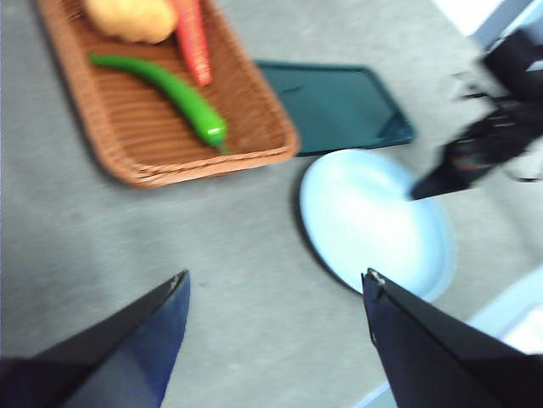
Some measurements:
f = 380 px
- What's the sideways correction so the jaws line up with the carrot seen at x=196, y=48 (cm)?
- Left: 9.4cm.
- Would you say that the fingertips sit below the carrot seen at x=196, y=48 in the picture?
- Yes.
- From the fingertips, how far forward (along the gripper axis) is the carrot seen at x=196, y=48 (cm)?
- Approximately 36.8cm.
